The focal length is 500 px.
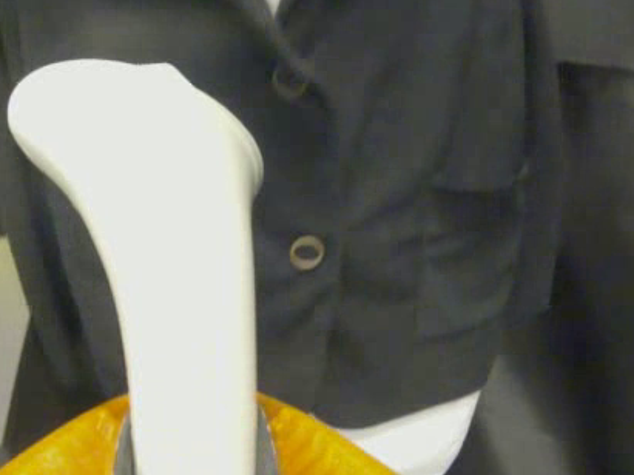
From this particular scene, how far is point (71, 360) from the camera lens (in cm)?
35.3

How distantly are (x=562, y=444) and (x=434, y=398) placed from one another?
550mm

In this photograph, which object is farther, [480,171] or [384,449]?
[384,449]

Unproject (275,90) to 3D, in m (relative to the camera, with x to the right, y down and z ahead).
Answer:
(-0.022, -0.100, 0.285)

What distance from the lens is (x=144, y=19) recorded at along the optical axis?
0.247 metres

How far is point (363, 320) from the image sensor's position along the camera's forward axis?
36.8cm

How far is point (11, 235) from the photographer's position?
1.006ft

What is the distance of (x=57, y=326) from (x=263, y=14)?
0.292 metres

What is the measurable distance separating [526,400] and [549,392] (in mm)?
66

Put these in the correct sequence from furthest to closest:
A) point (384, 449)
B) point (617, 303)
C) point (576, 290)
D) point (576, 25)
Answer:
point (576, 290), point (617, 303), point (576, 25), point (384, 449)

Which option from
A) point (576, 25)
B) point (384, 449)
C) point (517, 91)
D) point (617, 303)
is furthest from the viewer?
point (617, 303)

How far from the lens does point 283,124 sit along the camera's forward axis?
0.295m

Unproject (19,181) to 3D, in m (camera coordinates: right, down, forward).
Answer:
(-0.201, -0.043, 0.293)

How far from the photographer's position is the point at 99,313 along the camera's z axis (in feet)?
1.031

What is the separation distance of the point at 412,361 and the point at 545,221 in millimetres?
173

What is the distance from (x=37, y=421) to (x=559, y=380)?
2.538 feet

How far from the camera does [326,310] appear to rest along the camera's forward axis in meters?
0.351

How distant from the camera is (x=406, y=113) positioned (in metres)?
0.316

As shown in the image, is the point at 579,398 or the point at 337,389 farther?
the point at 579,398

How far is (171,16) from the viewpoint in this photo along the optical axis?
249 millimetres

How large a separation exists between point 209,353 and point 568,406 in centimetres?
82.9

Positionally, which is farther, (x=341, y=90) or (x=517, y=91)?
(x=517, y=91)

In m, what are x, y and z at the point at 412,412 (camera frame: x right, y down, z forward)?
(0.091, 0.176, 0.410)
